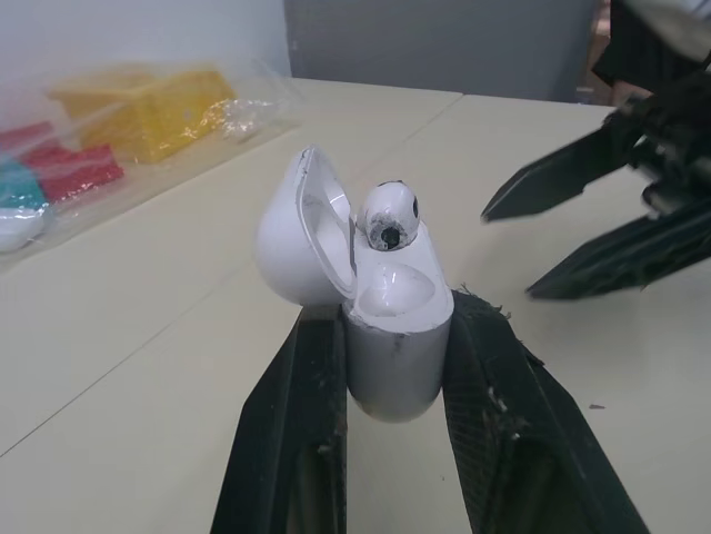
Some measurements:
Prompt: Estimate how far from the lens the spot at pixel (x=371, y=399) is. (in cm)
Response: approximately 8.1 cm

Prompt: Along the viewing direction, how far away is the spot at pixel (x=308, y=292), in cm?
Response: approximately 7.6 cm

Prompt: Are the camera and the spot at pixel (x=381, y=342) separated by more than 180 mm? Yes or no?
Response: no

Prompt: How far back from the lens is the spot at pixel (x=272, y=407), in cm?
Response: approximately 6.3 cm

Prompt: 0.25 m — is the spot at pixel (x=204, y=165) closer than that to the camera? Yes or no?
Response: no

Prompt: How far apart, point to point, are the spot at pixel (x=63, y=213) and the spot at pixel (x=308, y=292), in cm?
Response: approximately 40.1 cm

